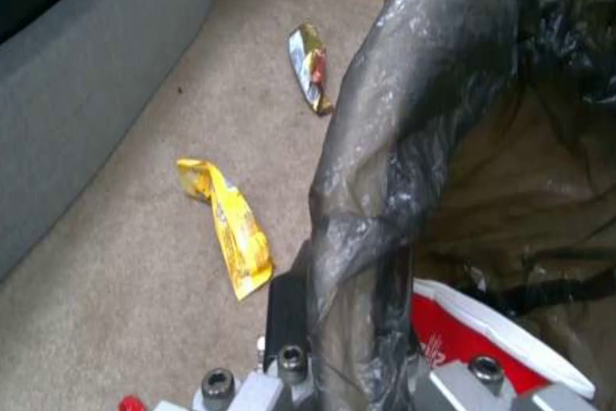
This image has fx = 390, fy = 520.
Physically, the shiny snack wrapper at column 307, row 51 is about 17.5 cm in length.
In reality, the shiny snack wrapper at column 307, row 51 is 5.7 cm wide.
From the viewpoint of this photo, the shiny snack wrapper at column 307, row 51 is 73.4 cm away.
